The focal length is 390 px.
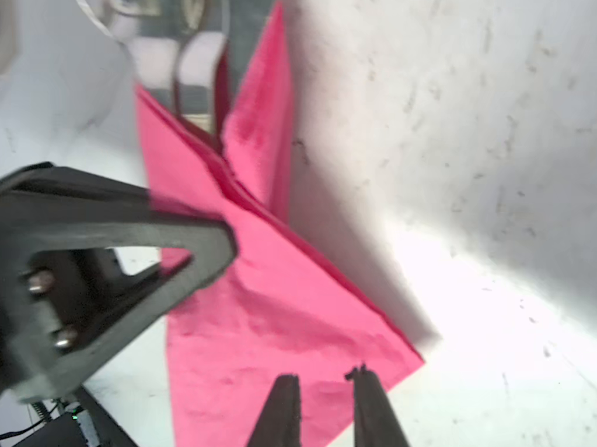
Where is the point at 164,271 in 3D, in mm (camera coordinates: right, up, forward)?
(-50, -16, 156)

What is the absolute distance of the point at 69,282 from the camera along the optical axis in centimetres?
15.0

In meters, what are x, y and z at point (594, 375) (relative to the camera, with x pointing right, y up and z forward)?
(0.079, -0.037, 0.106)

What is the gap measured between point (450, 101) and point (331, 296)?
73 mm

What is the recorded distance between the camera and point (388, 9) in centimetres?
10.9

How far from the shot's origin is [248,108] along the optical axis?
125mm

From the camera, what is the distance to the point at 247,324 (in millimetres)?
155

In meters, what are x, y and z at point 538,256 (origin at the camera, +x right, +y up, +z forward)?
(0.066, -0.008, 0.105)

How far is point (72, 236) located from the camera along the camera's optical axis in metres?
0.134

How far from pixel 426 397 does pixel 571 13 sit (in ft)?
0.402

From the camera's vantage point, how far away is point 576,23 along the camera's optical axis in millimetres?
82

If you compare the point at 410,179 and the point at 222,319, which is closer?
the point at 410,179

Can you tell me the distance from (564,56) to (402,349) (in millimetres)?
95

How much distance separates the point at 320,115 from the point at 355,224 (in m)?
0.039

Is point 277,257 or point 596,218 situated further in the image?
point 277,257

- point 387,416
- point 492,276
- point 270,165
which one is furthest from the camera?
point 270,165

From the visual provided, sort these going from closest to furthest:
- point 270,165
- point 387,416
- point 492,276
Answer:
point 387,416 → point 492,276 → point 270,165

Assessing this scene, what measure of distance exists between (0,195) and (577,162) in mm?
177

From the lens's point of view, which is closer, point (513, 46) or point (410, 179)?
point (513, 46)

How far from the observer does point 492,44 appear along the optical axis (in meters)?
0.095

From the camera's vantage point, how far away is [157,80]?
0.132 m

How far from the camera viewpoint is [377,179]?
13.0 centimetres

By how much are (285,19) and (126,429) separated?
1.260ft
